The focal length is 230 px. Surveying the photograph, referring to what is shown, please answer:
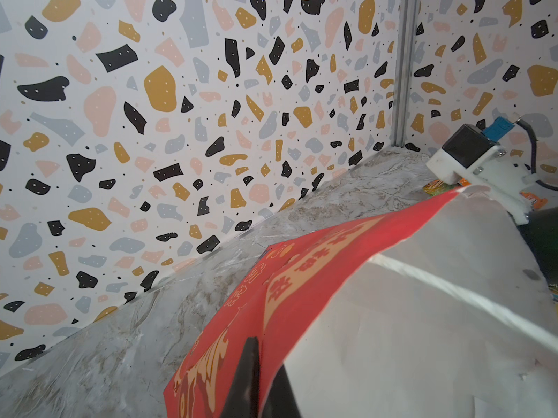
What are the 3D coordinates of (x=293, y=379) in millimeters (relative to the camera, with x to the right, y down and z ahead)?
(9, 106, 152)

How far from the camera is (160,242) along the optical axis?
1.596 feet

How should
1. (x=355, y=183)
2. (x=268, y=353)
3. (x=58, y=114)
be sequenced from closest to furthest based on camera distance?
(x=268, y=353) → (x=58, y=114) → (x=355, y=183)

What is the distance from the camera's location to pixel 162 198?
0.46 metres

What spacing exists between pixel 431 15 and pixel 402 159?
309mm

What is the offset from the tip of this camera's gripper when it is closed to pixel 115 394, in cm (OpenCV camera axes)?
(-24.5, 21.3, 23.9)

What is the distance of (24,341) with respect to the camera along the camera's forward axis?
40.1cm

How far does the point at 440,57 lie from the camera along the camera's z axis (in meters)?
0.60

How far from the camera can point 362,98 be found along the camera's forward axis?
65.5 centimetres

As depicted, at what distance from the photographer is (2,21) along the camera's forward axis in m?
0.27

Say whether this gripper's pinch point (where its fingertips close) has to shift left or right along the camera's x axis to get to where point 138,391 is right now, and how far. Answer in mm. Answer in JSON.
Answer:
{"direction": "left", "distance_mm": 206}

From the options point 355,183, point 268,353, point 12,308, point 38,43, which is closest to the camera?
point 268,353

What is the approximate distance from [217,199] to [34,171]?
0.30m

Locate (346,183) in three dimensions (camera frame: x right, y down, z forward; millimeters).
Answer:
(179, -63, 646)

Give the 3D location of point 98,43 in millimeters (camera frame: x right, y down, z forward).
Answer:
(-261, -224, 329)

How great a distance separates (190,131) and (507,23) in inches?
25.64

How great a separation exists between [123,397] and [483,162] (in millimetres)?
547

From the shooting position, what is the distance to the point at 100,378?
1.163 feet

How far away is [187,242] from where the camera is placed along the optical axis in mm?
522

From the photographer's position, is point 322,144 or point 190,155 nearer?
point 190,155

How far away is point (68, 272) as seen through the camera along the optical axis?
1.330ft

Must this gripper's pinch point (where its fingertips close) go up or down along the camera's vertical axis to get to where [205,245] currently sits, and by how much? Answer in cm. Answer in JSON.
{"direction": "down", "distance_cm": 3.0}

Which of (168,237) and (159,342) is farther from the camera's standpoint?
(168,237)

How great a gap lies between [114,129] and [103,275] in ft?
0.88

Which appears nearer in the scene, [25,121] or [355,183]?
[25,121]

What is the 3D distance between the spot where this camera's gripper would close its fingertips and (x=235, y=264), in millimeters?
415

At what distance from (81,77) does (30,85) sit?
6.0 centimetres
